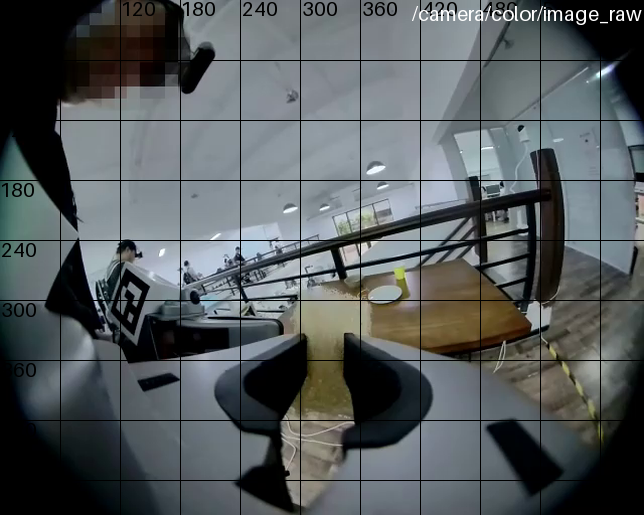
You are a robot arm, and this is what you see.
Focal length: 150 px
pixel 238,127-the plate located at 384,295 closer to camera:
the plate located at 384,295
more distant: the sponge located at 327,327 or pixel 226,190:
pixel 226,190
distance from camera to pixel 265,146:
3.14 m
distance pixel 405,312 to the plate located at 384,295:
0.16 m
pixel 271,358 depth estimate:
0.06 m
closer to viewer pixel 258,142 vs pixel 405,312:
pixel 405,312
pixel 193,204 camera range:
3.46 m
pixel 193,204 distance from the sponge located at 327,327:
5.32 m
